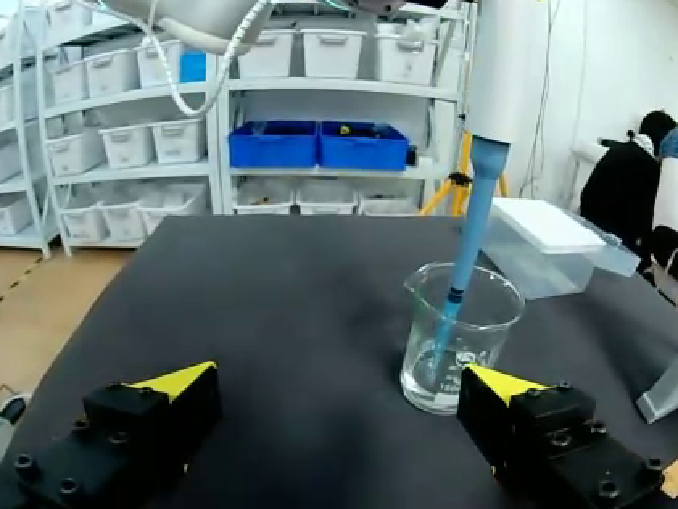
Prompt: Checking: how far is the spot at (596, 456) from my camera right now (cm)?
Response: 5

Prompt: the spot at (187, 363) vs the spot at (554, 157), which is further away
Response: spot at (554, 157)

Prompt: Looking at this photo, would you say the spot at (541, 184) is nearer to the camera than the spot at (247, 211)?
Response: No.

